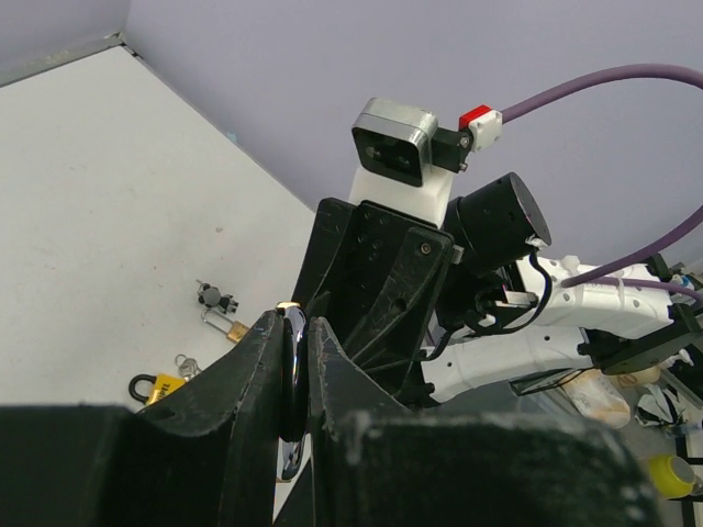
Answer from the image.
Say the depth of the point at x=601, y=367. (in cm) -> 54.9
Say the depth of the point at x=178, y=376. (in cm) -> 60.1
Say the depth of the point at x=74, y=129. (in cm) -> 70.3
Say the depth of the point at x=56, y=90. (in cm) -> 72.3
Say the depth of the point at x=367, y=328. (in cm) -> 25.2
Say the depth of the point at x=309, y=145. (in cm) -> 87.6
